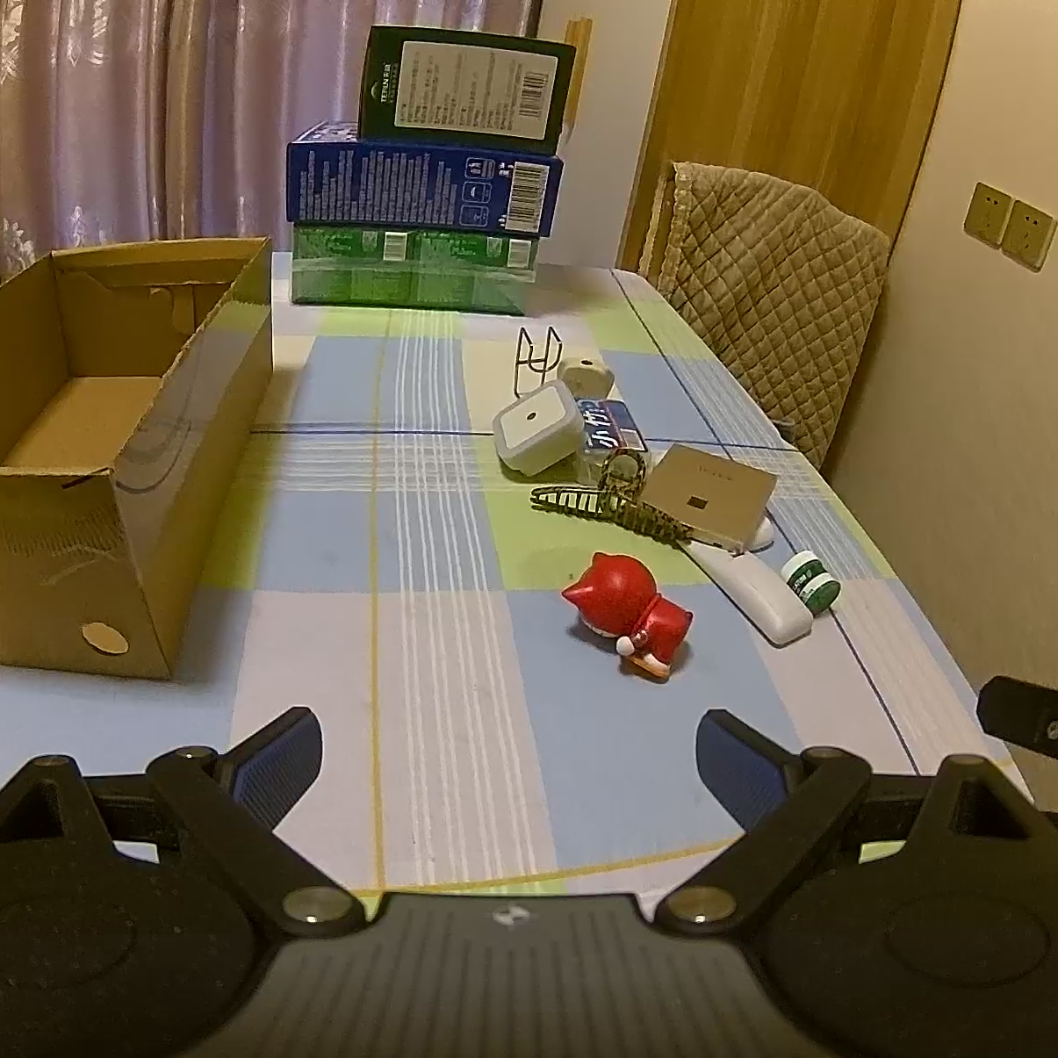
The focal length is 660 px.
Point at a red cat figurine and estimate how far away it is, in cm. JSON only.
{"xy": [615, 596], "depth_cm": 34.2}
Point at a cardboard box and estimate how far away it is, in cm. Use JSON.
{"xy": [25, 493], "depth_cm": 21.2}
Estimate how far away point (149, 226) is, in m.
1.362
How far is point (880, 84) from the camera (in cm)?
70.3
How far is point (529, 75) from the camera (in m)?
0.516
